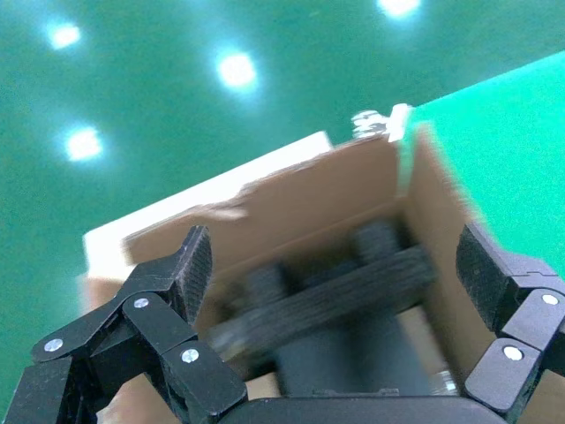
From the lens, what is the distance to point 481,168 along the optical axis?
48.2 cm

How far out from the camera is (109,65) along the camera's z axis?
684 mm

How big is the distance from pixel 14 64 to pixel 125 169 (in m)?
0.33

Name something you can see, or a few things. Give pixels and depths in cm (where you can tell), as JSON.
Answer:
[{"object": "carton", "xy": [428, 194]}, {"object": "foam", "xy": [332, 291], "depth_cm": 40.6}]

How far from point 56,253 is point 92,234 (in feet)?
0.20

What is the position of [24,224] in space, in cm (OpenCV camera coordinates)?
(-40.2, 2.0, 62.4)

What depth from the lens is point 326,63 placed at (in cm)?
59.9

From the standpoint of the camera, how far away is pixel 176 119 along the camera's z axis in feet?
2.05

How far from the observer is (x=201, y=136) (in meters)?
0.61

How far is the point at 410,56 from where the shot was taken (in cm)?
57.1

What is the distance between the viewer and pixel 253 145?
1.913 feet

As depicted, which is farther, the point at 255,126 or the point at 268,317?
the point at 255,126

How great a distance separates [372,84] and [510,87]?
19.0cm

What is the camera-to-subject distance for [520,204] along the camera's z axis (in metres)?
0.46

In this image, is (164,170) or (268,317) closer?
(268,317)

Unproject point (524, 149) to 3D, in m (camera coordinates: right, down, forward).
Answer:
(0.315, -0.081, 0.476)

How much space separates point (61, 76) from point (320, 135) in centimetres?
47.9
